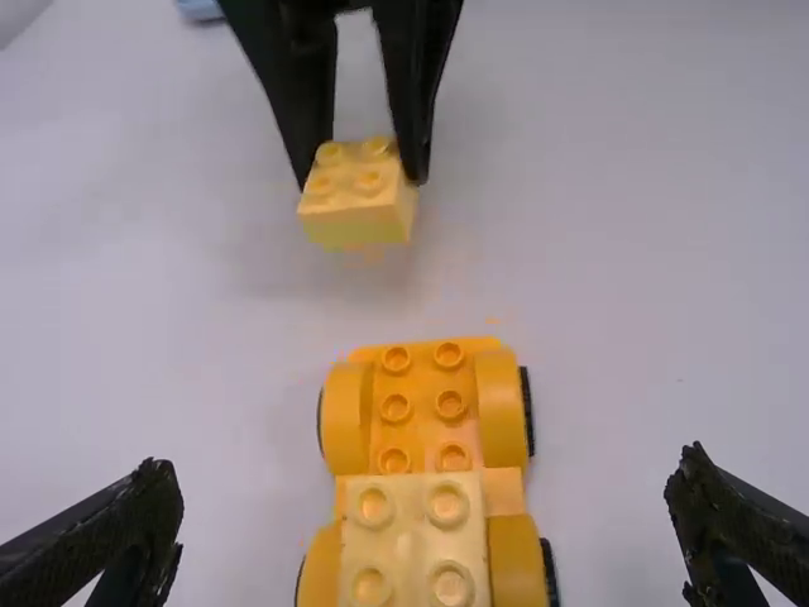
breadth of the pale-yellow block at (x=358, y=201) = 3.9 centimeters
